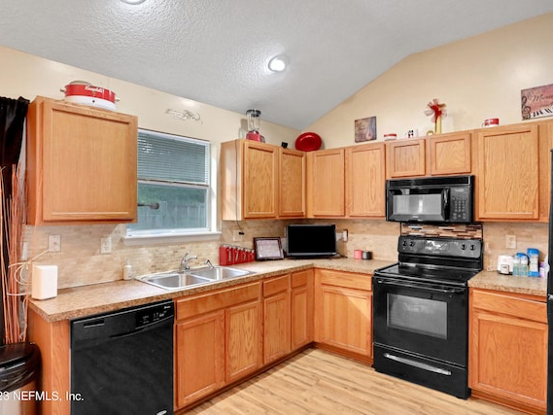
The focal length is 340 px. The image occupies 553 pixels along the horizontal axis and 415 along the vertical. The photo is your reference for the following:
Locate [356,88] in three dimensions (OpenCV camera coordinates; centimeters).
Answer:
(91, -135, 389)

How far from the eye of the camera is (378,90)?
3793 millimetres

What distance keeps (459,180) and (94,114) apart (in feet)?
9.50

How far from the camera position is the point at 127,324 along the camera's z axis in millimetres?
2107

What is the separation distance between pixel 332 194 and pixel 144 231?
2002 millimetres

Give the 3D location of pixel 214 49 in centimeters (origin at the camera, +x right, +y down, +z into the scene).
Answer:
(-50, -128, 278)

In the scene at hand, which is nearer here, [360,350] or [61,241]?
[61,241]

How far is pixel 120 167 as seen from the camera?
97.1 inches

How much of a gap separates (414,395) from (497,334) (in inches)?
31.2

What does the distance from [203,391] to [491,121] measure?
3168 mm

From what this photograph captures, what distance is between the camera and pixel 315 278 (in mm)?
3563

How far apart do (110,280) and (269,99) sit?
7.54 feet

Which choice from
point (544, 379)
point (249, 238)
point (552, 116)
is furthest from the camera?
point (249, 238)

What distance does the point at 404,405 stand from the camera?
8.36 ft

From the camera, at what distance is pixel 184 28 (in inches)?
99.1

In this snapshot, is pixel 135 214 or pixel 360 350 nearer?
pixel 135 214

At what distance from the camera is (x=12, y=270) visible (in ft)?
7.34

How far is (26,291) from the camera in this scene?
2249 mm

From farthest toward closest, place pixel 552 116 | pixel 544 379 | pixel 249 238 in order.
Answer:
pixel 249 238 > pixel 552 116 > pixel 544 379

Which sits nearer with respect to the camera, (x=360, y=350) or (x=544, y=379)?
(x=544, y=379)

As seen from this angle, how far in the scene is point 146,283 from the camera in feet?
8.76

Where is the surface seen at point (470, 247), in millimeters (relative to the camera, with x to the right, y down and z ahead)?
(1790, 367, 3111)

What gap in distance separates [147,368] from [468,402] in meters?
2.37
